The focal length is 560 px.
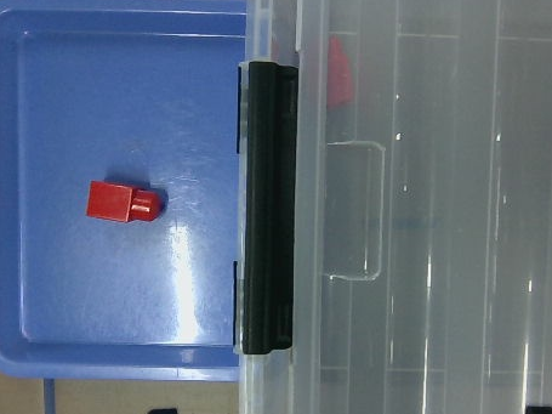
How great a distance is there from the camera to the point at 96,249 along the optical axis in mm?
532

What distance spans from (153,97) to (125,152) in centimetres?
5.6

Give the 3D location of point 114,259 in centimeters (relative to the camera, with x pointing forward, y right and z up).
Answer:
(53.1, -14.9, -4.8)

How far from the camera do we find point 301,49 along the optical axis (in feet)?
1.090

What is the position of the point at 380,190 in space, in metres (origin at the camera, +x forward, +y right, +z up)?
(0.347, 0.065, 0.011)

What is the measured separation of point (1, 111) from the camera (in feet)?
1.694

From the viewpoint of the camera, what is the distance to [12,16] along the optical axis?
50.6 centimetres

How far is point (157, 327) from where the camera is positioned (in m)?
0.533

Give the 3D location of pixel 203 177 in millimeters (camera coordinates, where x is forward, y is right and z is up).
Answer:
(523, -67, 27)

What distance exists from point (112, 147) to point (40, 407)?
255mm

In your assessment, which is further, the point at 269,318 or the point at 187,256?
the point at 187,256

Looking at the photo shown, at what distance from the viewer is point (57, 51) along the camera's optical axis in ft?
1.718

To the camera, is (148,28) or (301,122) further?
(148,28)

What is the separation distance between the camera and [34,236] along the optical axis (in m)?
0.534

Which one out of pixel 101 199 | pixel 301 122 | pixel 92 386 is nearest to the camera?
pixel 301 122

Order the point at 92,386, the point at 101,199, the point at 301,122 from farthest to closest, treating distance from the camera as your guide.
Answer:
the point at 92,386, the point at 101,199, the point at 301,122

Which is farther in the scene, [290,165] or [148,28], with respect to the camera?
[148,28]

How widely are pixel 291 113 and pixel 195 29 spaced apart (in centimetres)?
20.6

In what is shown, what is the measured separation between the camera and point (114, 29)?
1.691ft

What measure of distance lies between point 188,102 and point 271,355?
0.261m

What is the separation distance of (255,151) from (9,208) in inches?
11.58

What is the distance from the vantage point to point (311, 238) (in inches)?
13.48

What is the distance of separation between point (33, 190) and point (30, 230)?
3.7 cm
